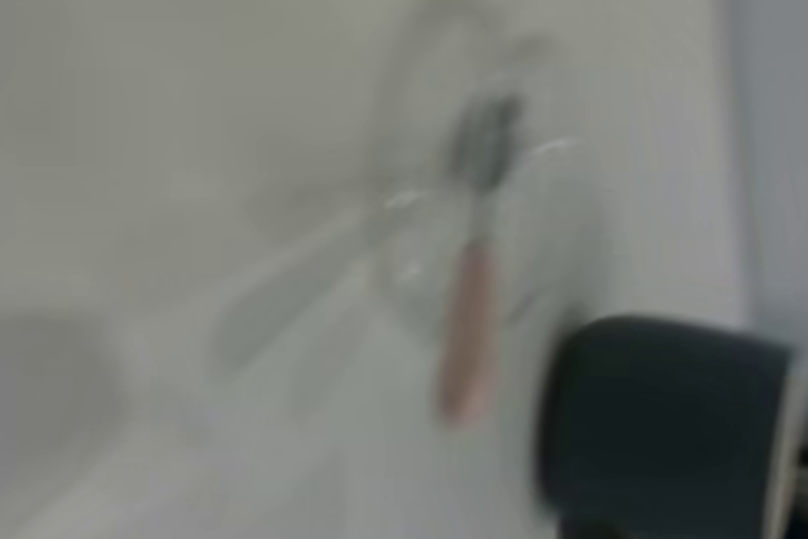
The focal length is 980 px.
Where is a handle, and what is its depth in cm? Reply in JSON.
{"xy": [466, 373], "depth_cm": 30.4}
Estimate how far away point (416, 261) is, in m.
0.263
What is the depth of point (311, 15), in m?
0.204
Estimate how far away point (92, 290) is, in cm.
16.1
